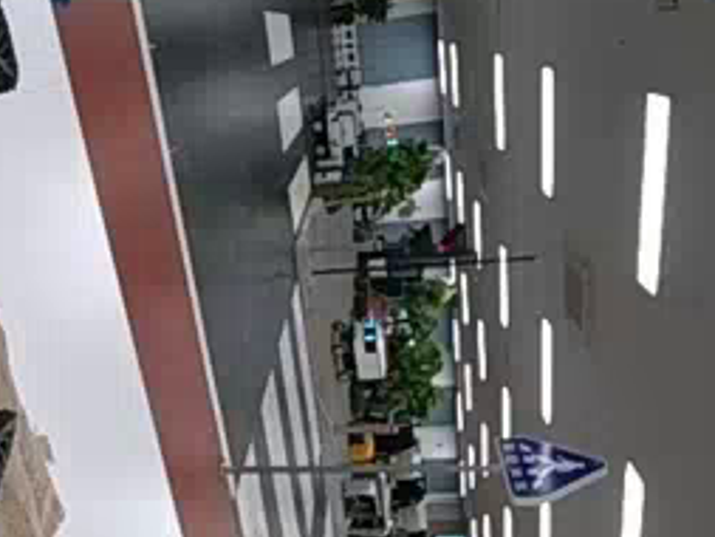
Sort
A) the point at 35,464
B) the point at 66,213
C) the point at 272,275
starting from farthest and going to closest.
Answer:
the point at 272,275 > the point at 66,213 > the point at 35,464

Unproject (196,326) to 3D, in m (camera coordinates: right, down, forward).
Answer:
(-0.924, 0.332, 3.413)

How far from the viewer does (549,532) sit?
7724mm

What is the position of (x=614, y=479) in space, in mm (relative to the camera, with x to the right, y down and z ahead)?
(2057, 1715, 5400)

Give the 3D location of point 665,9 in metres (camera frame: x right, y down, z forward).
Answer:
(1.710, -1.463, 3.683)

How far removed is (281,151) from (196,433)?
3.881 metres

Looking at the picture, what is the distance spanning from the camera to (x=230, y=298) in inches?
161.81

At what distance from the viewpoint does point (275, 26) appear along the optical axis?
6712 mm

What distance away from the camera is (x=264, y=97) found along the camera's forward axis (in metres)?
5.817

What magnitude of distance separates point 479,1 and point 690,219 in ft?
22.586

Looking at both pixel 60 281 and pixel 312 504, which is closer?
pixel 60 281

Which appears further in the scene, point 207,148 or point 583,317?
point 583,317

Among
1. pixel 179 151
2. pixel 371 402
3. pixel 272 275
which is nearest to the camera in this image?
pixel 179 151

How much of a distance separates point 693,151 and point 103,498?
3778 millimetres

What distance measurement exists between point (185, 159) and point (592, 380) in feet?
13.742

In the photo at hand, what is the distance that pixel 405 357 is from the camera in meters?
11.342

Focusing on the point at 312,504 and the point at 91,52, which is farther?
the point at 312,504

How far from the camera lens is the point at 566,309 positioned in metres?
6.341

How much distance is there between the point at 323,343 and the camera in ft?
26.353

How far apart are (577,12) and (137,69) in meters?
3.921

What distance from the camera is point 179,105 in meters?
3.339

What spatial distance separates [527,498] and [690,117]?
7.242ft

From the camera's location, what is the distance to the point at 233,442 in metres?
3.984
